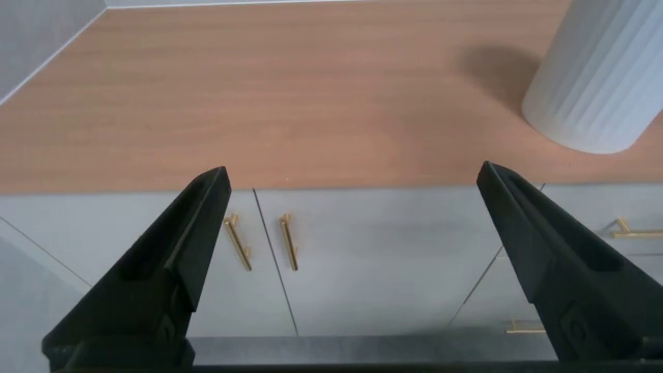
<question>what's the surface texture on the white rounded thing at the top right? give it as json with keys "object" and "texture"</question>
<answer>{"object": "white rounded container", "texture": "vertical ridges"}</answer>
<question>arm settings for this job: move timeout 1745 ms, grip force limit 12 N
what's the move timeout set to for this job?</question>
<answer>the move timeout is 1745 ms.</answer>
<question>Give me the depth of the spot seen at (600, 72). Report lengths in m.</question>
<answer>0.385</answer>
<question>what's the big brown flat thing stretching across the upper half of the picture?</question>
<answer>a wooden countertop</answer>
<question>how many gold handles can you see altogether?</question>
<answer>there are four gold handles in view.</answer>
